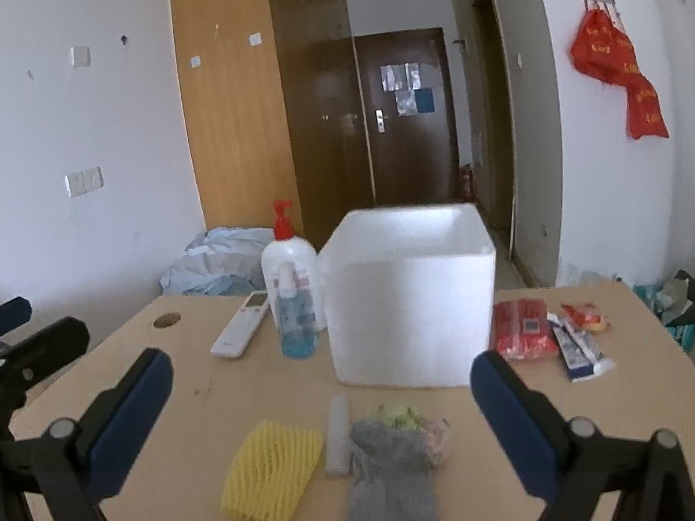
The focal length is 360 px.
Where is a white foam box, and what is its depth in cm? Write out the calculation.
Location: (408, 295)
Endpoints: (322, 298), (494, 294)
Size in pixels = √((494 − 322)² + (298 − 294)²) = 172 px
Real size ≈ 17.0 cm
Distance from the camera = focal length × real size ÷ size in pixels = 360 × 17.0 ÷ 172 = 35.6 cm
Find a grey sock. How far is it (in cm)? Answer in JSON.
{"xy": [389, 499], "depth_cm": 23.6}
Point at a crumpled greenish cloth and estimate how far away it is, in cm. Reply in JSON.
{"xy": [404, 417], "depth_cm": 30.4}
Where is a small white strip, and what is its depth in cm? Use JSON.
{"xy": [336, 437], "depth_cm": 31.5}
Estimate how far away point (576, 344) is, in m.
0.35
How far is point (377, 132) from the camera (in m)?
3.91
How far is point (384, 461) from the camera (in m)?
0.27
